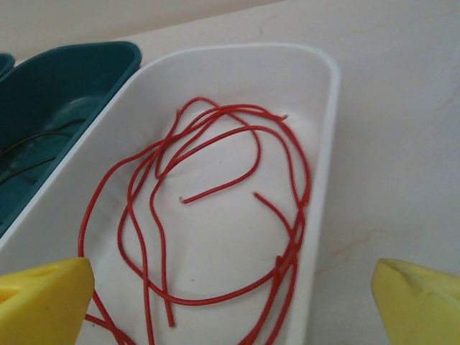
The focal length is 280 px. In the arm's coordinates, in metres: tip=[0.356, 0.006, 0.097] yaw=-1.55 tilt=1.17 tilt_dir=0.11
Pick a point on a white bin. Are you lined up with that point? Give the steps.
White bin: pixel (327, 144)
Where the gripper would land if lowered vertically: (261, 322)
Error right in the picture ≈ 0.046 m
Error up in the picture ≈ 0.069 m
Picture right, in the arm's axes = (cos(yaw), sin(yaw)) = (cos(-1.55), sin(-1.55)) = (0.021, -1.000)
Picture up, in the arm's axes = (-sin(yaw), cos(yaw)) = (1.000, 0.021)
Move = error right · picture right + error up · picture up = 0.046 · (0.021, -1.000) + 0.069 · (1.000, 0.021) = (0.070, -0.045) m
Goal = tip + move = (0.356, 0.006) + (0.070, -0.045) = (0.426, -0.039) m
Length of the move = √(0.070² + (-0.045)²) = 0.083 m
Lined up (within 0.02 m)? 0.083 ≥ 0.02, so no
